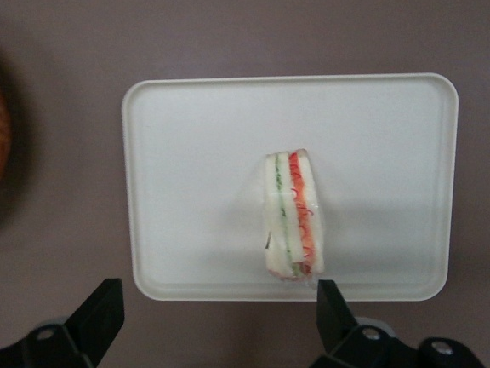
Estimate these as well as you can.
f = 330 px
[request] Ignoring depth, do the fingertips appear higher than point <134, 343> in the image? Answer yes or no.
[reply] yes
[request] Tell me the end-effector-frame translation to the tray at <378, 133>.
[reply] right by 161 mm; up by 67 mm; forward by 221 mm
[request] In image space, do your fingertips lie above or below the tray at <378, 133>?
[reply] below
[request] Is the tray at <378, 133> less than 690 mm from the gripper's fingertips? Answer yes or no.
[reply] yes
